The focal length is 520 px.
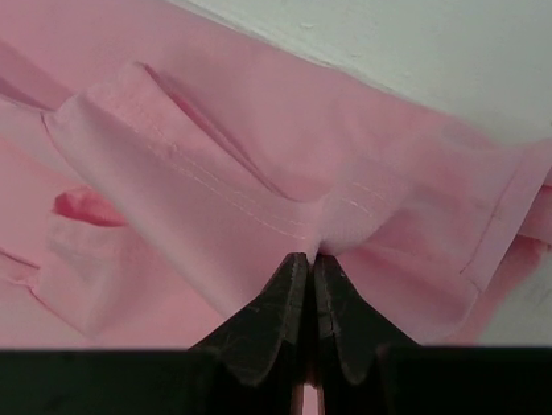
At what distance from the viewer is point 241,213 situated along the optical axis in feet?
0.75

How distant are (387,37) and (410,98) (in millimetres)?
30

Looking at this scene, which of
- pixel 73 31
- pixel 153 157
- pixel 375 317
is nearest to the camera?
pixel 375 317

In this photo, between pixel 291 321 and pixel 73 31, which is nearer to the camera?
pixel 291 321

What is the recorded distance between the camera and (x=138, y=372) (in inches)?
1.32

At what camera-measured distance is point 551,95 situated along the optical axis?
221mm

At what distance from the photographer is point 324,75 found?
241mm

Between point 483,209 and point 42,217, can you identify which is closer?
point 483,209

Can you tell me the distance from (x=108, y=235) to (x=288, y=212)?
0.09 m

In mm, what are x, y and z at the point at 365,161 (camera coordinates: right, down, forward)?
(38, -19, 221)

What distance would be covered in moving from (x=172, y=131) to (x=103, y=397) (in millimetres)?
215

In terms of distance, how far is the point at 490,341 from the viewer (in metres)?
0.24

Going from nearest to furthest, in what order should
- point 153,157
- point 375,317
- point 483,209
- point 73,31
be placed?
point 375,317 < point 483,209 < point 153,157 < point 73,31

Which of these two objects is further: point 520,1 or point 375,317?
point 520,1

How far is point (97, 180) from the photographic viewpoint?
0.763 ft

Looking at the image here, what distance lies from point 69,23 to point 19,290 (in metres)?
0.14

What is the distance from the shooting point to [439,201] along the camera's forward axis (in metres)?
0.21

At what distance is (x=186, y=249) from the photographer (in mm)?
221

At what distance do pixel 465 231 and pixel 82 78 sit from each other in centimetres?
19.6

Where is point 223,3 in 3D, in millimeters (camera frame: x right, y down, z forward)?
(-25, -98, 249)

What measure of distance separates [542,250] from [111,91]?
0.21 meters

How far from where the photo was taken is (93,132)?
0.23 metres

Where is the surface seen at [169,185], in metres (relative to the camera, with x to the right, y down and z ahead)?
(-0.046, -0.010, 0.230)
